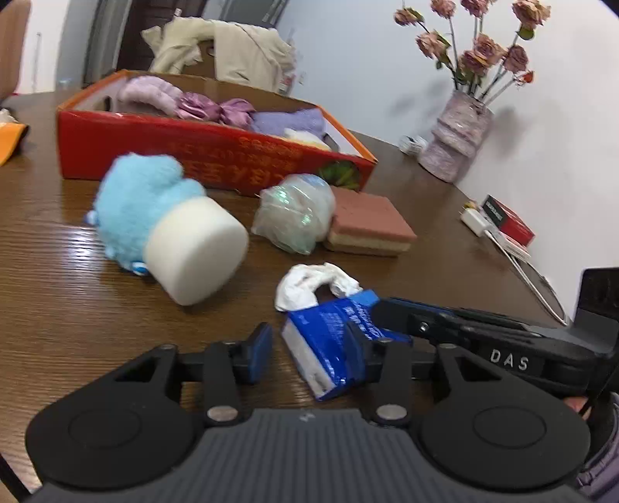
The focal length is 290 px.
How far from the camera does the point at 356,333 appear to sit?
12.9 centimetres

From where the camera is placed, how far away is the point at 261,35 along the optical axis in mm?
842

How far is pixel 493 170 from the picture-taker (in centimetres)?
62.6

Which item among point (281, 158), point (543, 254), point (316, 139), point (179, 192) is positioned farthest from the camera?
point (543, 254)

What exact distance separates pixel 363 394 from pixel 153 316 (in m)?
0.140

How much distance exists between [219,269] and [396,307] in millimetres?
107

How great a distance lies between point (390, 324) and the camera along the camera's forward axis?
167mm

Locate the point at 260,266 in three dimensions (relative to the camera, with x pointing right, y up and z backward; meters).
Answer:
(-0.037, -0.006, -0.221)

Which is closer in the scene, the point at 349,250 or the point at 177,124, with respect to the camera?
the point at 177,124

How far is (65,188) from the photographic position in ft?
0.629

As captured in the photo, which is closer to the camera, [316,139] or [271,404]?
[271,404]

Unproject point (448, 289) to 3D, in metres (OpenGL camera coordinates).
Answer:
(0.158, -0.036, -0.300)

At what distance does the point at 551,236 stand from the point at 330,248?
58.6 cm

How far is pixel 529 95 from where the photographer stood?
488 millimetres

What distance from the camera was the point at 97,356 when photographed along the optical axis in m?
0.120

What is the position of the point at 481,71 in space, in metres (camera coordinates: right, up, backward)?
(0.393, 0.426, -0.466)

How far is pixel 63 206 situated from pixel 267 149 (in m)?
0.193

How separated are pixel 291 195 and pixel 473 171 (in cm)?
69.3

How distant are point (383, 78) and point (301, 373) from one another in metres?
1.194

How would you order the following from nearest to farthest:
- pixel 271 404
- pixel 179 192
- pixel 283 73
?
pixel 271 404
pixel 179 192
pixel 283 73

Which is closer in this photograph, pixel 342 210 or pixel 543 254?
pixel 342 210

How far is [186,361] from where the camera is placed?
9.3 cm

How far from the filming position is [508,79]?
20.57 inches
